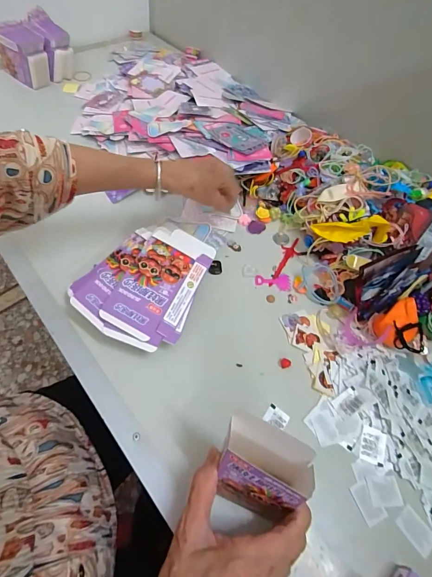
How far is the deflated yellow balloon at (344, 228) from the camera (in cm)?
44.9
